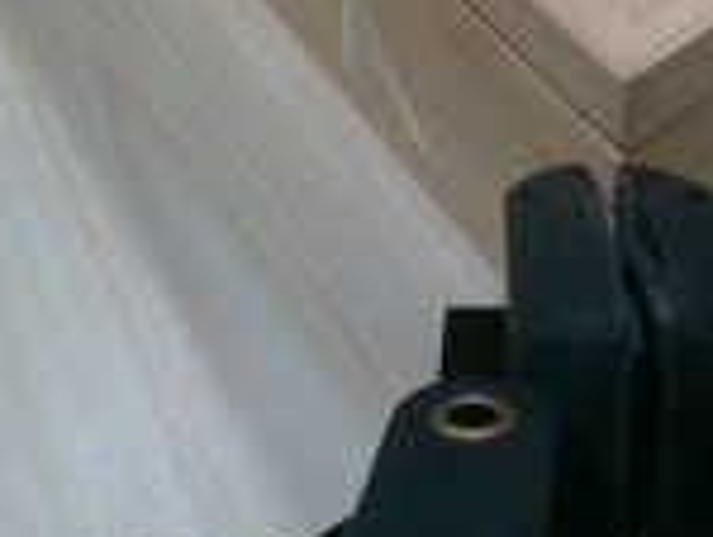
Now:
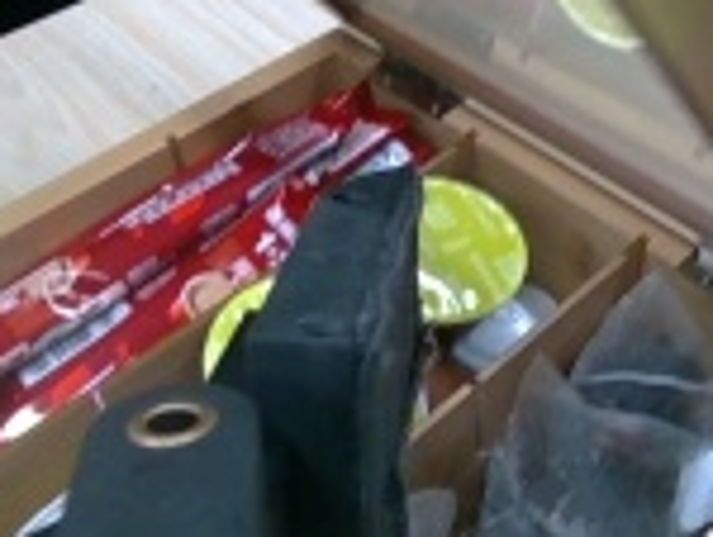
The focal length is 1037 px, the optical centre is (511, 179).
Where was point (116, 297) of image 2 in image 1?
out of view
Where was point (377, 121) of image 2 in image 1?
out of view
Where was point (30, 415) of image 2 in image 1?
out of view
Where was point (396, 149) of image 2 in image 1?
out of view
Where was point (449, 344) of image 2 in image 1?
out of view
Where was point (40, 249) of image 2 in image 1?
out of view
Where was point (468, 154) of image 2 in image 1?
out of view
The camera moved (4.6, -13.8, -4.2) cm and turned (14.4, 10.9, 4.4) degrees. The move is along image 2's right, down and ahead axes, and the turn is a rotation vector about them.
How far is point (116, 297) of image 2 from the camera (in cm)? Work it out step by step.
Match in image 1: out of view, so can't triangulate
Depth by eye: about 28.7 cm
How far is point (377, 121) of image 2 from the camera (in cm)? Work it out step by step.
Match in image 1: out of view, so can't triangulate
Depth by eye: about 34.2 cm
